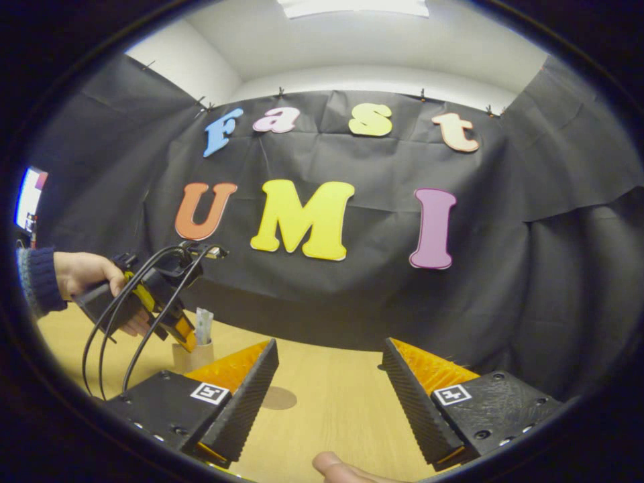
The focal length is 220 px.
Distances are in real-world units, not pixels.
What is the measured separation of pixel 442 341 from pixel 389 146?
852 millimetres

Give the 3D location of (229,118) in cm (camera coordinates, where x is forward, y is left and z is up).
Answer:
(98.4, 56.0, 82.5)

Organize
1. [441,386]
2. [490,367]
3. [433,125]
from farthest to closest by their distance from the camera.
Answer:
[433,125]
[490,367]
[441,386]

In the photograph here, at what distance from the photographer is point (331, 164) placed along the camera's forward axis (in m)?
0.781

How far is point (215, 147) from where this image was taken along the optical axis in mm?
932

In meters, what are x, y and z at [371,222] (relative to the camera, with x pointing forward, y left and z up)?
(0.683, -0.163, 0.071)

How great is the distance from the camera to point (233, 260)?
0.743 metres

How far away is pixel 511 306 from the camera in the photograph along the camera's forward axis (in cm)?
50.4

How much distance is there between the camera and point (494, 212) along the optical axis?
1.890 feet

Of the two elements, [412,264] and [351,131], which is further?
[351,131]

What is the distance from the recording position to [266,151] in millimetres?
856

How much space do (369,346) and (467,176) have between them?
0.769 meters

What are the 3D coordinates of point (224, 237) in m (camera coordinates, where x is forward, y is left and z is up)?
(0.773, 0.380, 0.018)

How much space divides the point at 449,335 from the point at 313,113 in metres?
1.218

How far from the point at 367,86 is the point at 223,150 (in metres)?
0.861

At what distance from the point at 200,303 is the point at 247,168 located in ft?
2.209

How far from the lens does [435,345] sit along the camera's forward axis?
0.579 meters

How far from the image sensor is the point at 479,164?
1.992 feet

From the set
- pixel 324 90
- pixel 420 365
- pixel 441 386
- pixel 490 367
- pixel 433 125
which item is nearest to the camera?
pixel 441 386

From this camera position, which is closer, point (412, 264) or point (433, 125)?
point (412, 264)

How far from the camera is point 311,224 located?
0.729m

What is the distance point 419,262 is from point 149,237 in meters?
1.196
